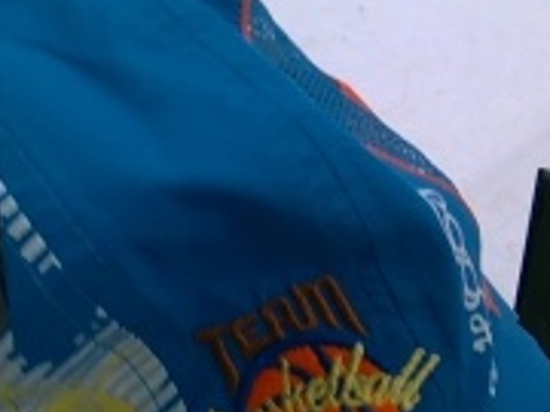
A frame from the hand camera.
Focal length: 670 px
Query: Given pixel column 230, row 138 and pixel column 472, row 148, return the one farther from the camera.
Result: pixel column 472, row 148
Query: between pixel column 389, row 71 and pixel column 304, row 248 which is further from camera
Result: pixel column 389, row 71
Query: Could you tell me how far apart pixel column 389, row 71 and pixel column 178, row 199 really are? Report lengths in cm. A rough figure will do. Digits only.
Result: 18
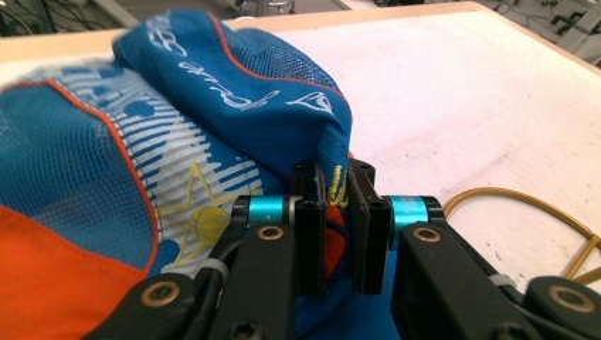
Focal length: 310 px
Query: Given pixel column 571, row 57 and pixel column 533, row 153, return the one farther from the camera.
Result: pixel column 571, row 57
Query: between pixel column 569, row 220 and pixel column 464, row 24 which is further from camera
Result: pixel column 464, row 24
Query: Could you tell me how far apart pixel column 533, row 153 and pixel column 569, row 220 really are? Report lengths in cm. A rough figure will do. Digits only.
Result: 8
